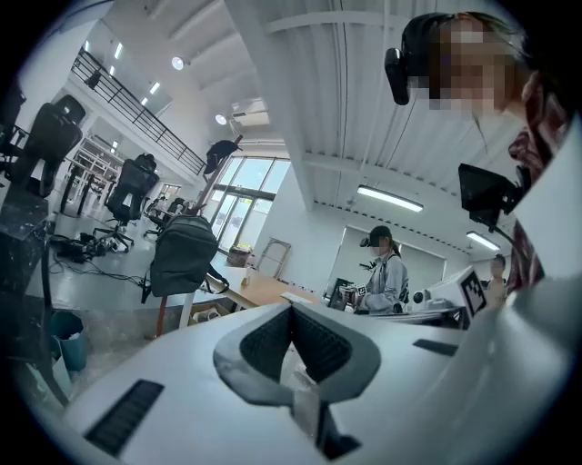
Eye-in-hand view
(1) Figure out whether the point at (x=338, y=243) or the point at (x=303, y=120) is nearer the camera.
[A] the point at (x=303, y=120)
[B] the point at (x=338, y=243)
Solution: A
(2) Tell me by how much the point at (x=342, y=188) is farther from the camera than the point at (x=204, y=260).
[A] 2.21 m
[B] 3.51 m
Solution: A
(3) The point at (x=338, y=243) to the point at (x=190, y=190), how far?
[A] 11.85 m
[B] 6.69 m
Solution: B
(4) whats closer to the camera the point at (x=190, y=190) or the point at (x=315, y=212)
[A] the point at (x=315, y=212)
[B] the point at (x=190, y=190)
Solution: A
